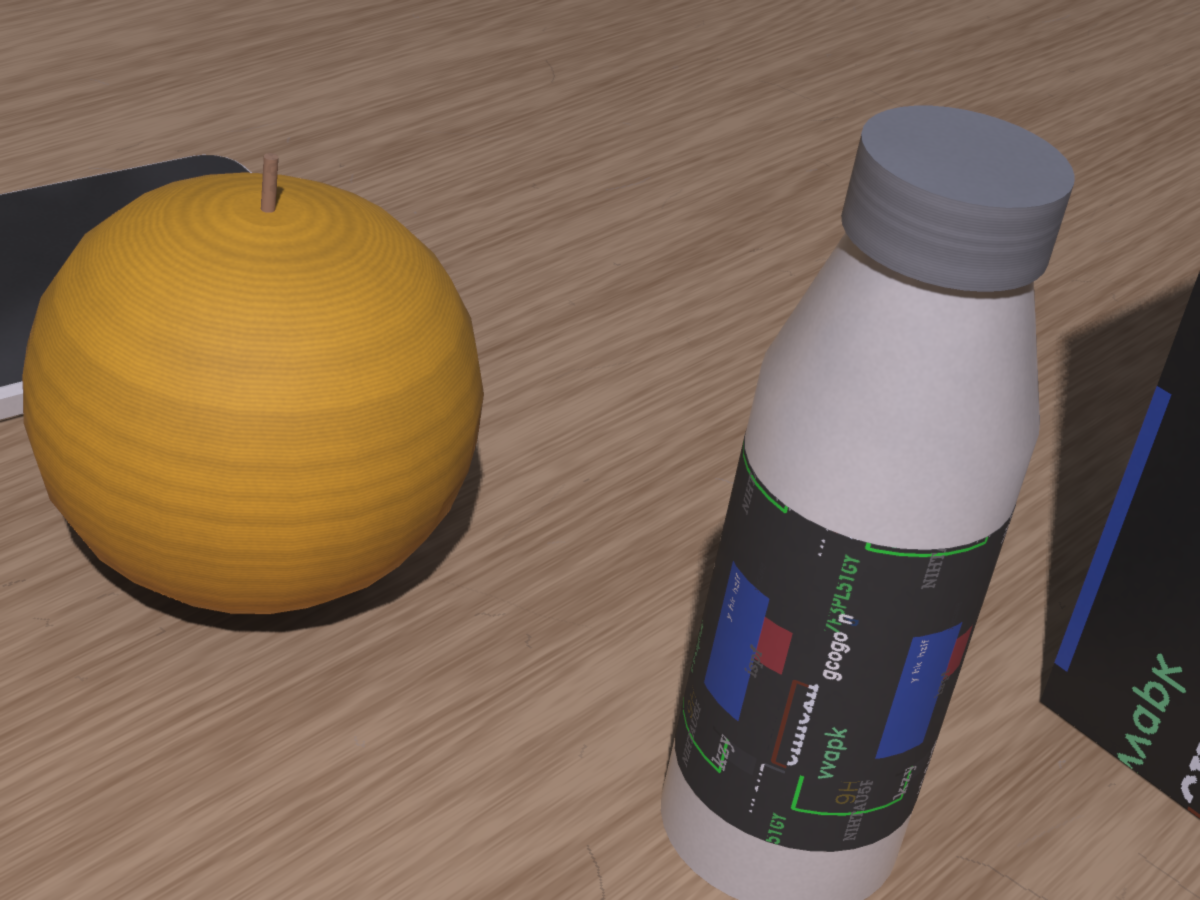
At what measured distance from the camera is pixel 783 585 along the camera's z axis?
0.983 feet

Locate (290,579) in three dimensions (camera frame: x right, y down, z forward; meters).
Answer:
(-0.053, 0.022, 0.344)

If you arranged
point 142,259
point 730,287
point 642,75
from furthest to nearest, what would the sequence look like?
point 642,75
point 730,287
point 142,259

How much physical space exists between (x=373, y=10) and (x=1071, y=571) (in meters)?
0.297

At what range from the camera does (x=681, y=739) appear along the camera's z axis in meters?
0.335

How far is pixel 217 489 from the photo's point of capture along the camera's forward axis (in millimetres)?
330

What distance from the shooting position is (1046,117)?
2.029ft

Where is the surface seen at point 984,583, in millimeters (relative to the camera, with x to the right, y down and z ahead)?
(59, 20, 305)

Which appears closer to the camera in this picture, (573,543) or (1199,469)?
(1199,469)

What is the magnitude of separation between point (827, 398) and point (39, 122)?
0.306m

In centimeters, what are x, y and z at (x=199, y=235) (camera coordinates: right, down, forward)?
(-6.8, -3.6, 33.8)

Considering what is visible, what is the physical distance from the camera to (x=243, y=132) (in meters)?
0.531

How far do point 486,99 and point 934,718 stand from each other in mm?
302

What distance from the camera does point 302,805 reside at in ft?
1.105

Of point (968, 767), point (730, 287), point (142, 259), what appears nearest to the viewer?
point (142, 259)

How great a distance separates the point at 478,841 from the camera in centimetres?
33.6

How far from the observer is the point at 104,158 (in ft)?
1.669

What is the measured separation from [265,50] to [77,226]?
0.427ft

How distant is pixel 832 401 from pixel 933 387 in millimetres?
15

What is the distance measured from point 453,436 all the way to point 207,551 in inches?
1.86

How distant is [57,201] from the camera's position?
47.1cm

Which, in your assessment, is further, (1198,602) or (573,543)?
(573,543)
